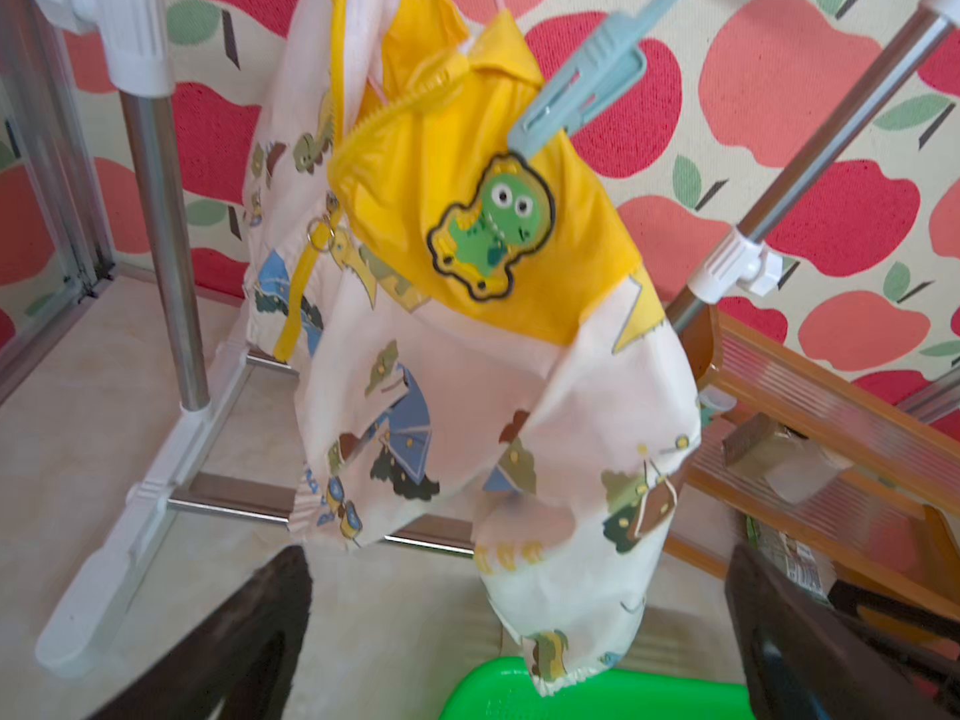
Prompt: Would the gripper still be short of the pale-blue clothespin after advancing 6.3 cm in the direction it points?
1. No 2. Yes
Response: 2

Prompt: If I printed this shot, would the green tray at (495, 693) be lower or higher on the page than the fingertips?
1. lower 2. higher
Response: 1

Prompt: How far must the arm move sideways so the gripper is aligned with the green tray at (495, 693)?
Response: 2.0 cm left

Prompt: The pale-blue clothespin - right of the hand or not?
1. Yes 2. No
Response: 1

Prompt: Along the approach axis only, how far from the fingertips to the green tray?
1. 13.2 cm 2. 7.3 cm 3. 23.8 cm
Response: 1

